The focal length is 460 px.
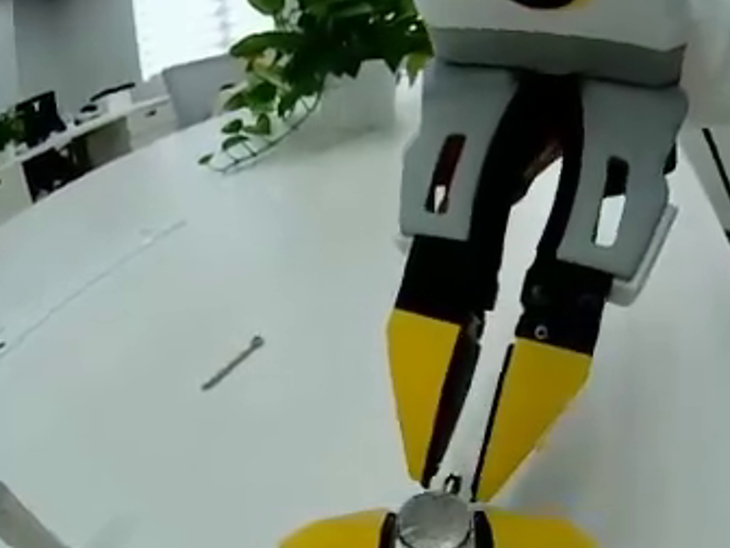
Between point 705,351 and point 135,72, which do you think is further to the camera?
point 135,72

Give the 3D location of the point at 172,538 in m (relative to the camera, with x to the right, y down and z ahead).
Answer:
(-0.092, 0.116, 0.171)

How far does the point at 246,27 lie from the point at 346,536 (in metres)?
3.411

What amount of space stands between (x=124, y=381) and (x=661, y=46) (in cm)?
32.5

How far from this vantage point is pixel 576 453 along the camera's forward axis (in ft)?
0.608

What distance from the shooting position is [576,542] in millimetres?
74

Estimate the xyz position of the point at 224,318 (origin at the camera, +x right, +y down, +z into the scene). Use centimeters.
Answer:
(-10.2, 3.1, 32.2)

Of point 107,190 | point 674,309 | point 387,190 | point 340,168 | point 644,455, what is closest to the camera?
point 644,455

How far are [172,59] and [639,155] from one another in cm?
408.7

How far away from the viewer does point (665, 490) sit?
0.510 feet

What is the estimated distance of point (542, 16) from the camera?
0.098m

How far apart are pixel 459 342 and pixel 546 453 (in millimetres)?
111

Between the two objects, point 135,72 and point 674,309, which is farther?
point 135,72

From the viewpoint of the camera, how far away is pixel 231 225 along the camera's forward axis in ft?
1.571

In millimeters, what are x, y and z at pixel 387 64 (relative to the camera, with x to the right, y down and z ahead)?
(28, -339, 687)

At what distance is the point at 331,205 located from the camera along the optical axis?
488 millimetres

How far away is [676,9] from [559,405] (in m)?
0.107

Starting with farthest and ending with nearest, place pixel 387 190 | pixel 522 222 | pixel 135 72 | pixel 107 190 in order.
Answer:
pixel 135 72, pixel 107 190, pixel 387 190, pixel 522 222

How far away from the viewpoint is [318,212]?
477mm

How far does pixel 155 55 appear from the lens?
340.9 centimetres

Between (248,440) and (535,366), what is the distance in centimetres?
16.4

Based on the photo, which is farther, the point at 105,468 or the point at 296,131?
the point at 296,131

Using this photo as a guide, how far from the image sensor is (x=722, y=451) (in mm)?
163
